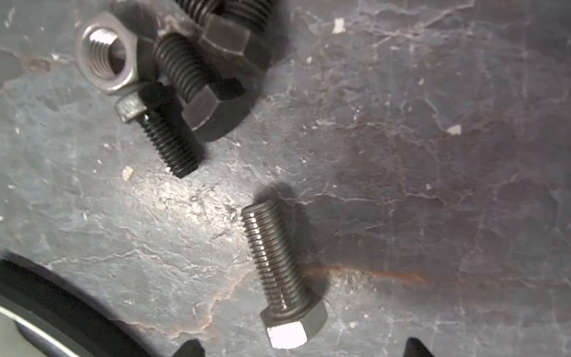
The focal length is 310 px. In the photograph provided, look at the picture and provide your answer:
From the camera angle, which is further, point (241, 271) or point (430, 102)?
point (241, 271)

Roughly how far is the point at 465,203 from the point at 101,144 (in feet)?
0.48

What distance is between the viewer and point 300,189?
0.12m

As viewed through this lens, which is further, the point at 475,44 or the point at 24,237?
the point at 24,237

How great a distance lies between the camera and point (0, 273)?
15.1cm

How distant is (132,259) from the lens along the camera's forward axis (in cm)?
14.4

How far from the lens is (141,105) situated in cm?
10.7

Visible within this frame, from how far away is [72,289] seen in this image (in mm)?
155

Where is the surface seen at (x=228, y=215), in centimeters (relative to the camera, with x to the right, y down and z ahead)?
(-2.3, 1.4, 13.0)

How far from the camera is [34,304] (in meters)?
0.14

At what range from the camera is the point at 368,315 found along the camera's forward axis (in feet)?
0.42

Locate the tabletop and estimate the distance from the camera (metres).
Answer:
[489, 163], 0.105 metres

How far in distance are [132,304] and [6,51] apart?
0.11 meters

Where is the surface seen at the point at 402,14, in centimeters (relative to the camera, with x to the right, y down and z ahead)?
(3.9, -5.1, 10.1)

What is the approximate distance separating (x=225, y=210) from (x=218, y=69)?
0.05m

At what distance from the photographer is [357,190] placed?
0.384 feet

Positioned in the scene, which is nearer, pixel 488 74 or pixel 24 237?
pixel 488 74

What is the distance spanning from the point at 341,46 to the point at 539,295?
0.382 ft

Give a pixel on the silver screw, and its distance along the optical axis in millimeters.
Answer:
(284,275), 113 millimeters
